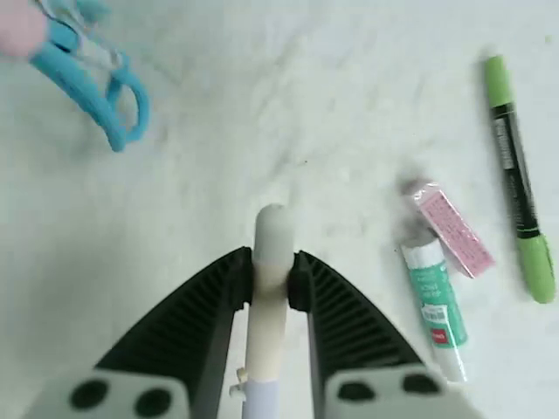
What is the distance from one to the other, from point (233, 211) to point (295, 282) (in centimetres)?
9.5

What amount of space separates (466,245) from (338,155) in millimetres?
83

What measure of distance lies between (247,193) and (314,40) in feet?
0.28

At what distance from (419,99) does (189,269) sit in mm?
153

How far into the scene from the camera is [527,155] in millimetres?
216

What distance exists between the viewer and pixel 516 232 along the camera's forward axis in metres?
0.22

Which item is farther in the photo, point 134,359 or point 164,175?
point 164,175

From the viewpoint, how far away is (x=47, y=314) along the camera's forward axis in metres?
0.21

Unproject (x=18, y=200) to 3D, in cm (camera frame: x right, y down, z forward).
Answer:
(-14.1, -0.5, 20.6)

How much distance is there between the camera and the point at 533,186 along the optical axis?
0.718ft

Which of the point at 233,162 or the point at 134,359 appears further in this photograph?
the point at 233,162

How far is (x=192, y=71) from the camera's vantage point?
201 mm

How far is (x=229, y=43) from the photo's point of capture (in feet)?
0.66

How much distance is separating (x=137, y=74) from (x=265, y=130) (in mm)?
70

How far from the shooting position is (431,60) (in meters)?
0.21

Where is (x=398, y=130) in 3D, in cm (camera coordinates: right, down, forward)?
(5.9, -4.2, 21.1)

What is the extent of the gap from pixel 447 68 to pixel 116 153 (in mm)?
179

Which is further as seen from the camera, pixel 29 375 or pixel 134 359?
pixel 29 375

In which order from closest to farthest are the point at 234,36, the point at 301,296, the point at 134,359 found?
the point at 134,359
the point at 301,296
the point at 234,36

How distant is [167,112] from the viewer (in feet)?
0.67

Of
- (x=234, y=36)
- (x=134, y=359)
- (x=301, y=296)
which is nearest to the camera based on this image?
(x=134, y=359)

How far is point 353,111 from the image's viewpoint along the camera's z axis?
20.8 centimetres

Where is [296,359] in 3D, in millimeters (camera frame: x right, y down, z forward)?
(5, 83, 219)
